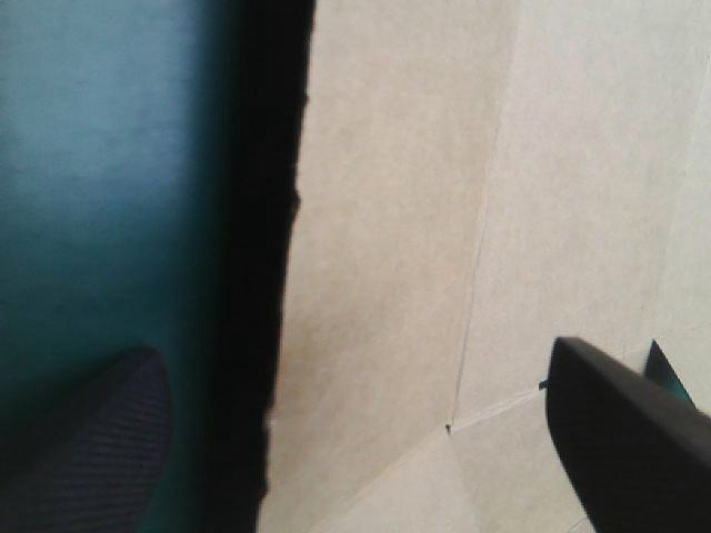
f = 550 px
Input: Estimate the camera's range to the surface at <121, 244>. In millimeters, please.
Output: 110 mm
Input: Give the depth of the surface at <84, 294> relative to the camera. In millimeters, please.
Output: 108 mm
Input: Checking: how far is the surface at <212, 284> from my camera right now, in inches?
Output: 4.9 in
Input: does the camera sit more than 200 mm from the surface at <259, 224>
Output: Nope
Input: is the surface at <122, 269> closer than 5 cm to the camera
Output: Nope
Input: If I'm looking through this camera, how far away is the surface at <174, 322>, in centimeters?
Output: 12.2 cm
